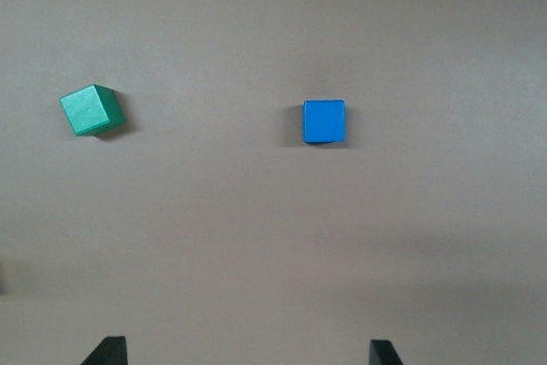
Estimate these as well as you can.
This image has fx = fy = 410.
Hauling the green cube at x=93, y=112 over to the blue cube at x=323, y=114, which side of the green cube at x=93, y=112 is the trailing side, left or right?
left

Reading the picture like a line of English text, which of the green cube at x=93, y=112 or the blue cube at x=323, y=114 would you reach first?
the green cube

